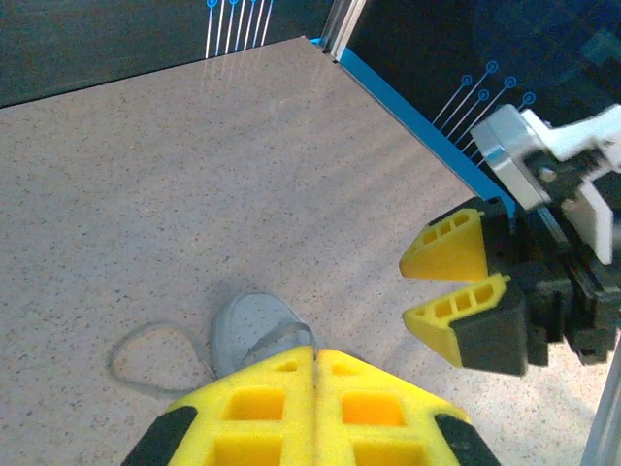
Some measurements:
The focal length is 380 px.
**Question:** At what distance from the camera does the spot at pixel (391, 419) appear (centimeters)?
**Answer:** 7.1 cm

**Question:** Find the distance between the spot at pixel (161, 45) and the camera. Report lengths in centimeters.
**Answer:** 49.4 cm

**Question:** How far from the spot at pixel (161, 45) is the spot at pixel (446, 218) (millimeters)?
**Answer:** 444 mm

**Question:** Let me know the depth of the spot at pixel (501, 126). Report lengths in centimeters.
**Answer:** 17.7 cm

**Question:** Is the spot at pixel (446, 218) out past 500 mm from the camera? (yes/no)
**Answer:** no

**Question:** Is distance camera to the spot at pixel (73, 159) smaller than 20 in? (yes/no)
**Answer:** yes

